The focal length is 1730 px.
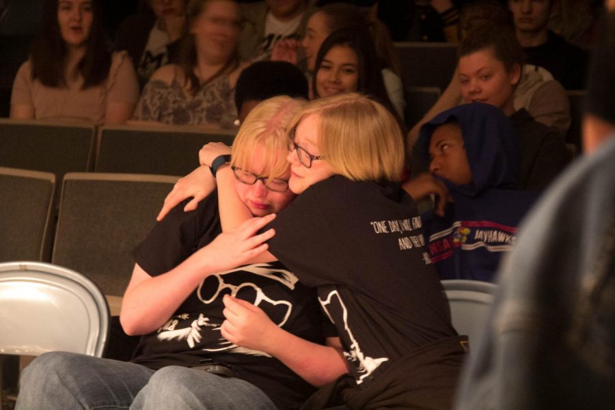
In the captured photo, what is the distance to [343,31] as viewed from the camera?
268 inches

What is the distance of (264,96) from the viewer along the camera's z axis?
19.4ft

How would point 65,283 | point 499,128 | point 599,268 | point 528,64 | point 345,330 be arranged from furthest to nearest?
point 528,64, point 499,128, point 65,283, point 345,330, point 599,268

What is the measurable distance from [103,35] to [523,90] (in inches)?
91.1

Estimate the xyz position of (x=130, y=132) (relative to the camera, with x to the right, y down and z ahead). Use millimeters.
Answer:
(-736, -299, 7199)

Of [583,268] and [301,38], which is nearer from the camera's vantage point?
[583,268]

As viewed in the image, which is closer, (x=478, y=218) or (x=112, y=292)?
(x=478, y=218)

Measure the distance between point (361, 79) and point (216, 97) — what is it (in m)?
1.38

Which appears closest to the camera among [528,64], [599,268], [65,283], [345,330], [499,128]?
[599,268]

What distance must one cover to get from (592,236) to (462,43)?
5.41 meters

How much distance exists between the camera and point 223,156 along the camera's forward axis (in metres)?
4.24

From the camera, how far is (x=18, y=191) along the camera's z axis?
6430 millimetres

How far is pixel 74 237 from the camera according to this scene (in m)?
6.19

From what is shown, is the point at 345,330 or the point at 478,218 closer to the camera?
the point at 345,330

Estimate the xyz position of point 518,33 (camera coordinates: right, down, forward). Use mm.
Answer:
(992, -806, 8164)

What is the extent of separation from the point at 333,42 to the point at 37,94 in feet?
8.01

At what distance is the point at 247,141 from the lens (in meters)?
3.88

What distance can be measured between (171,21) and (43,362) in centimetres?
635

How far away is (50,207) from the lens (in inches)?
252

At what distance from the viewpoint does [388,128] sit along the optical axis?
12.0 feet

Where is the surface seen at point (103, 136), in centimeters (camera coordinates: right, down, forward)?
(-86, -29, 729)

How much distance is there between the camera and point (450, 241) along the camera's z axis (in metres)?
4.99

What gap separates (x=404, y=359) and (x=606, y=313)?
2.17 meters
